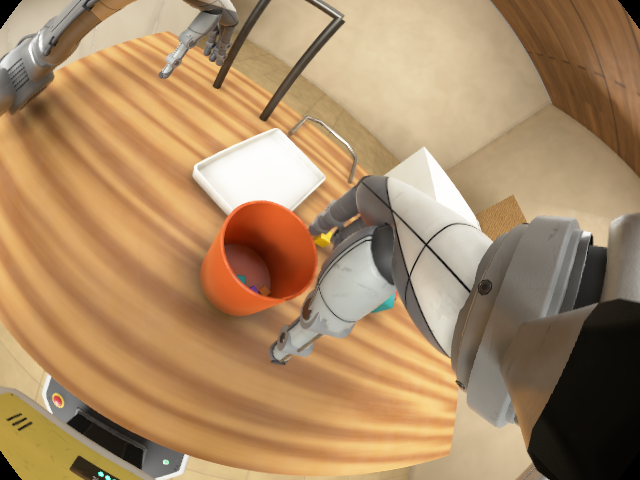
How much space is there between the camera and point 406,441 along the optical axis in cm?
32.2

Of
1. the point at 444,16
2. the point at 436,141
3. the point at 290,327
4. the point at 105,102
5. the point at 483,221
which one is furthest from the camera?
the point at 436,141

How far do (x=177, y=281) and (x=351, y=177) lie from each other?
0.439 meters

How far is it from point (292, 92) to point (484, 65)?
244.7 centimetres

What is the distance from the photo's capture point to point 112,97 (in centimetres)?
23.3

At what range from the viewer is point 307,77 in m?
2.589

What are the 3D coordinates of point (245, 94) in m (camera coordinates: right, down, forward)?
(-0.175, -0.343, 0.449)

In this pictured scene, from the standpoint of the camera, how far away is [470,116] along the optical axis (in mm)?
2340

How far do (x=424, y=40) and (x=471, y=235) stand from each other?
3.192 m

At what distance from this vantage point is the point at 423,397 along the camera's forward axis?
403mm

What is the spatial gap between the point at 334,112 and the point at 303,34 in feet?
3.919

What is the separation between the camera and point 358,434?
27.9 cm

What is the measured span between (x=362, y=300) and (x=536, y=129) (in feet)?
11.599

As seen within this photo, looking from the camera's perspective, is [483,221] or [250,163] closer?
[250,163]

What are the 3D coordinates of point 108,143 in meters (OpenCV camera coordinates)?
(-0.314, -0.143, 0.218)

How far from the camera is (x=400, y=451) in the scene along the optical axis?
30.3 centimetres

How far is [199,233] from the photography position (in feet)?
0.902

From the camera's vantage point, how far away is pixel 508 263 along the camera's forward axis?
0.042 m

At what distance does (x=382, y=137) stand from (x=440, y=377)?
3.191 metres

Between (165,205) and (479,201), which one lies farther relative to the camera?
(479,201)

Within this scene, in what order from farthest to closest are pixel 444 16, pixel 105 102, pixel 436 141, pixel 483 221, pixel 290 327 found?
pixel 436 141
pixel 444 16
pixel 483 221
pixel 105 102
pixel 290 327

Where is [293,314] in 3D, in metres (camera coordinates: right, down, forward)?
(-0.037, 0.105, 0.313)

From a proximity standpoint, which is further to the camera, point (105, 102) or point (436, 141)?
point (436, 141)
